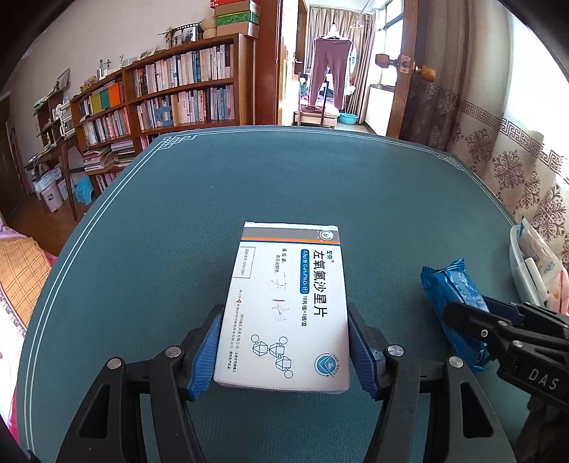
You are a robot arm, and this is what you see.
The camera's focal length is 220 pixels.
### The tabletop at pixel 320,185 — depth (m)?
About 0.265 meters.

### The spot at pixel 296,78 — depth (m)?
About 2.156 meters.

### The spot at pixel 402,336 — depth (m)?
About 0.140 meters.

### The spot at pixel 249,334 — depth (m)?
About 0.099 meters.

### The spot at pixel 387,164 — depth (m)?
About 0.326 meters.

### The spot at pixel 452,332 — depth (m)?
About 0.116 meters.

